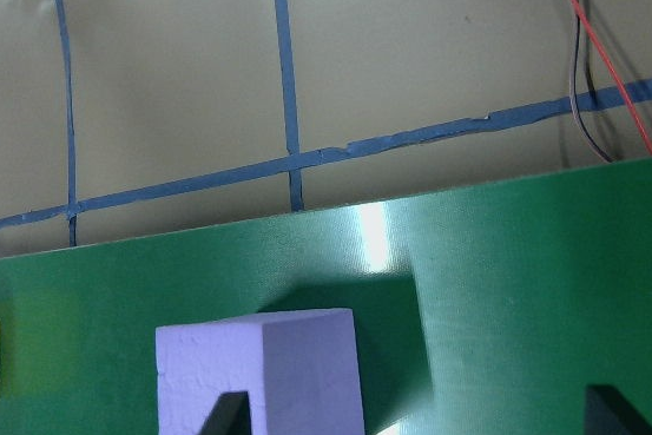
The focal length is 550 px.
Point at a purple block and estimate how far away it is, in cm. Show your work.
Position in the image: (294, 361)
Opposite edges: (158, 406), (360, 393)
Size in pixels = √((360 − 158)² + (406 − 393)²) = 202 px
Actual size ≈ 8.5 cm
Depth = focal length × actual size ÷ size in pixels = 550 × 8.5 ÷ 202 = 23.1 cm
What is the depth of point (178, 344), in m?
0.222
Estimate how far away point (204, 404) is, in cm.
21.4
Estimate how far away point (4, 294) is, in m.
0.391
